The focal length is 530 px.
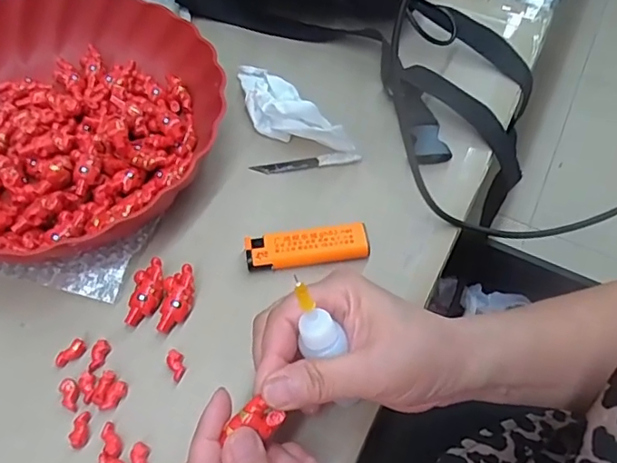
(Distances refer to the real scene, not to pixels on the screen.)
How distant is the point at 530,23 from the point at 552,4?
0.176ft

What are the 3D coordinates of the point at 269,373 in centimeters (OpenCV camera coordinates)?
(-1.8, 6.6, 24.7)

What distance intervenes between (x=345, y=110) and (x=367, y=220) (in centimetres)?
11.2

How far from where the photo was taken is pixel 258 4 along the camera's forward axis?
498 millimetres

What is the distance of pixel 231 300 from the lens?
33.7 cm

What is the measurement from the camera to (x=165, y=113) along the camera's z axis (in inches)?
15.45

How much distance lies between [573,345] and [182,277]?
0.233 metres

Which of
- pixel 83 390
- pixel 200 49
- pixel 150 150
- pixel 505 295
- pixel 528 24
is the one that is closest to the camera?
pixel 83 390

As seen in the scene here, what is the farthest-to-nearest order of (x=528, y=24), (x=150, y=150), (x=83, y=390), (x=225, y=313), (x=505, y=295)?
(x=505, y=295), (x=528, y=24), (x=150, y=150), (x=225, y=313), (x=83, y=390)

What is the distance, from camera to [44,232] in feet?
1.125

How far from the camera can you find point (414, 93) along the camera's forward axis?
0.433 metres

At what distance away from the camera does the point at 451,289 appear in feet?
3.498

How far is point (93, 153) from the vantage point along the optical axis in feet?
1.194

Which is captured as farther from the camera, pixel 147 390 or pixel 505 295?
pixel 505 295

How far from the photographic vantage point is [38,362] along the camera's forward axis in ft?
1.039

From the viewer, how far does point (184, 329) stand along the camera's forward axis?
32.5cm

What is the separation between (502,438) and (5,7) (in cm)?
51.3

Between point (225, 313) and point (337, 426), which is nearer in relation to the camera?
point (337, 426)

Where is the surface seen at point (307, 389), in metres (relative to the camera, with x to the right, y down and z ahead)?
(-0.001, 0.073, 0.245)

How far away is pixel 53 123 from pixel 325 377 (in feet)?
0.952

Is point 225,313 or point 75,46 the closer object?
point 225,313

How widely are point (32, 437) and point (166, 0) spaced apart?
0.355 meters

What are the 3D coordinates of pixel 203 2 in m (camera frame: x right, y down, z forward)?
(-0.100, -0.219, 0.505)
